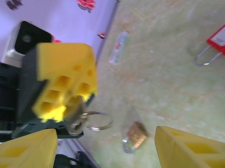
- How far should I advance the hand so its fingertips are level with the key @ (75,118)?
- 30 mm more.
- What offset, measured in the gripper's frame, separates the fingertips from the red-bodied padlock @ (217,42)?
- 199 mm to the right, 19 mm up and 192 mm forward to get there.
- For the fingers to point straight at the brass padlock @ (136,135), how much horizontal and vertical travel is needed?
- Move 73 mm to the right and 192 mm down.
- To get my fingers lined up with the key @ (75,118), which way and how far do I move sideways?
- My estimate is 25 mm to the left.
